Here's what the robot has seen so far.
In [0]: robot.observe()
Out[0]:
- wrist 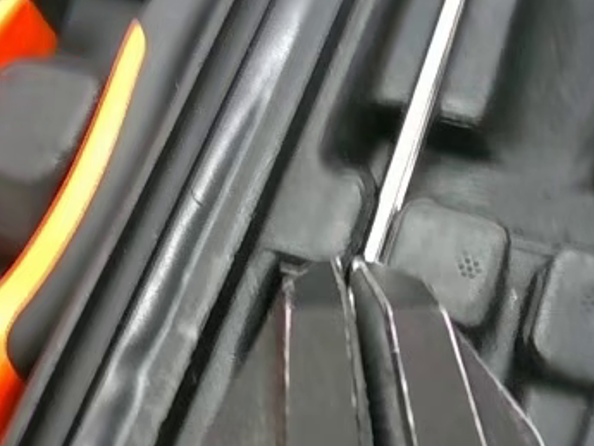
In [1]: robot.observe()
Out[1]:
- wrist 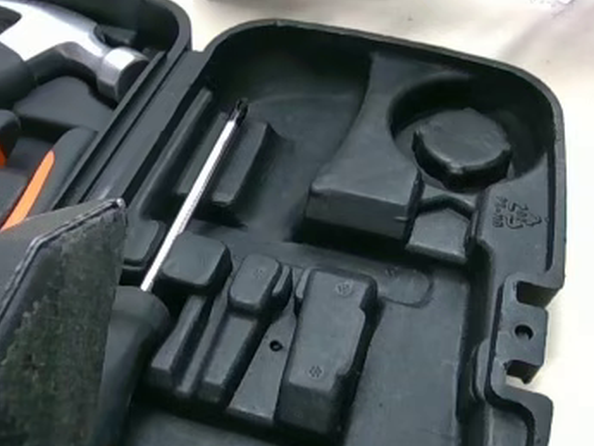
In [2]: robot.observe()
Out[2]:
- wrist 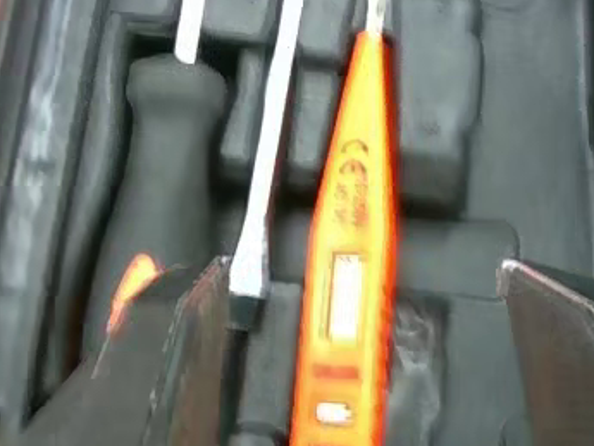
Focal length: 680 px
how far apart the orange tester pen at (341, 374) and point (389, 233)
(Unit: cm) 3.2 cm
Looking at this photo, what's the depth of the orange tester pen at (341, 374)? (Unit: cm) 14.1 cm
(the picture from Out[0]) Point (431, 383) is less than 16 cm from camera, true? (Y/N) Y
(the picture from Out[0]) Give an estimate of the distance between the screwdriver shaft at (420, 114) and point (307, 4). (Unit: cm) 2.8 cm
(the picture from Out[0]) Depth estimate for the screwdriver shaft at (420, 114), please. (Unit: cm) 12.1 cm
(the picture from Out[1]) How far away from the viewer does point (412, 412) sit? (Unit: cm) 19.6 cm
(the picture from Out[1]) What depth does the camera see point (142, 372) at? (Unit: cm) 19.3 cm
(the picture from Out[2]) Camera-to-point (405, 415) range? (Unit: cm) 14.5 cm
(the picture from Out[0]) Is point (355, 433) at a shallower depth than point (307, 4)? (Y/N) Y
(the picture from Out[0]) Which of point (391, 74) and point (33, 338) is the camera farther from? point (391, 74)
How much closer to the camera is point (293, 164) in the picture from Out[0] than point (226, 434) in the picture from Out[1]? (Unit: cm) 8.0 cm
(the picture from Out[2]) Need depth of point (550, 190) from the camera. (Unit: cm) 15.9 cm
